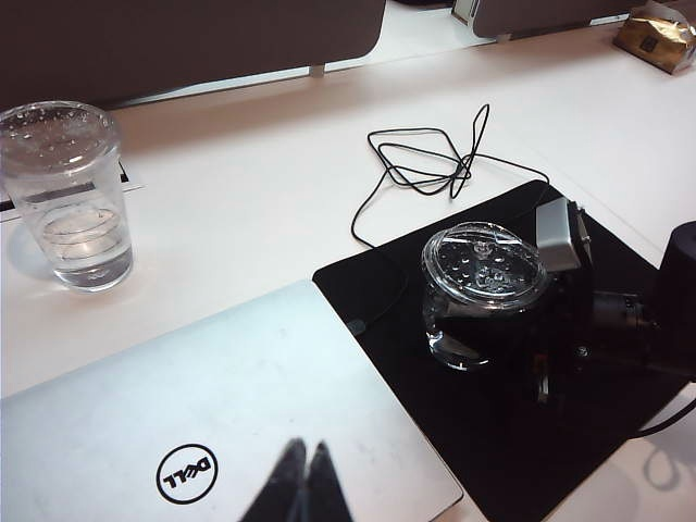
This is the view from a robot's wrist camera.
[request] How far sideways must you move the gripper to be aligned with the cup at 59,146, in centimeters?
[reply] My estimate is 20.9 cm to the left.
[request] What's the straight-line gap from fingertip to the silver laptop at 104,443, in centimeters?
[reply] approx 31.7 cm
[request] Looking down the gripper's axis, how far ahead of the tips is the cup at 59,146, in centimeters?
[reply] Approx. 28.8 cm.
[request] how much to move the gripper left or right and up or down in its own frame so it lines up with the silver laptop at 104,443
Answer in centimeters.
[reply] You'd move 17.0 cm to the left and 20.1 cm down.
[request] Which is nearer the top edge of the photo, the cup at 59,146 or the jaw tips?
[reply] The cup at 59,146 is nearer the top of the photo than the jaw tips.
